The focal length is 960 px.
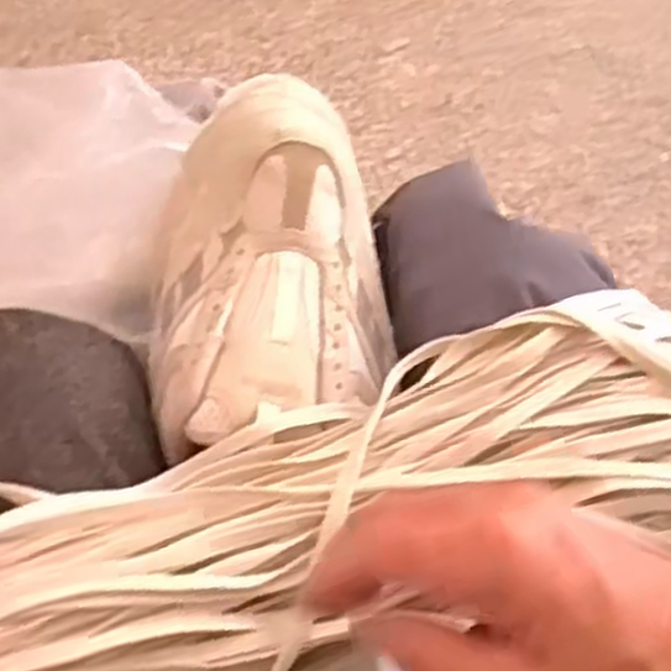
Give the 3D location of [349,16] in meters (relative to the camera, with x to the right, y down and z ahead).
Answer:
(0.018, -0.404, 1.219)

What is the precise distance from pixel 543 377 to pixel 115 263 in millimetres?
278

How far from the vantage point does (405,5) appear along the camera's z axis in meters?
1.233

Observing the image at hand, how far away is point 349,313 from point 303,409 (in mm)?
69

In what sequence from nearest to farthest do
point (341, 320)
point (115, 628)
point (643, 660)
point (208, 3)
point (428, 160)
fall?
point (643, 660) → point (115, 628) → point (341, 320) → point (428, 160) → point (208, 3)

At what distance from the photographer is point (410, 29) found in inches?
47.86

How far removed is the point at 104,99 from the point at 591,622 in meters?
0.546

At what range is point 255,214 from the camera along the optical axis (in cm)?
50.2

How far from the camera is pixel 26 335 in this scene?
1.487 feet

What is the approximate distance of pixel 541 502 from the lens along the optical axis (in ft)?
0.977

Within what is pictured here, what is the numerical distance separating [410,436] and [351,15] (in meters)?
0.921

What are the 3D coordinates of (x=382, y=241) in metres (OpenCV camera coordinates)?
(0.029, -0.058, 0.591)

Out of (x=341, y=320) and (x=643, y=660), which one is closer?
(x=643, y=660)

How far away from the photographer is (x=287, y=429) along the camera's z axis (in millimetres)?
446

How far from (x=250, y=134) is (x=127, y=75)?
23.4cm

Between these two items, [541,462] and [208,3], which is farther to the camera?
[208,3]

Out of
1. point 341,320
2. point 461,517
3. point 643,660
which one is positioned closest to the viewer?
point 643,660

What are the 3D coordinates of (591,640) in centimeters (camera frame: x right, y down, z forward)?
(7.2, 8.6, 26.9)

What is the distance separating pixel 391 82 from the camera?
3.856ft

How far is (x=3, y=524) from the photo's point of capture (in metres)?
0.401

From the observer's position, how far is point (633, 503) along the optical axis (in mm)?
396

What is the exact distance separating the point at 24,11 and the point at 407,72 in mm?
482

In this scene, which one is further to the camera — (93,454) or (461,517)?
(93,454)
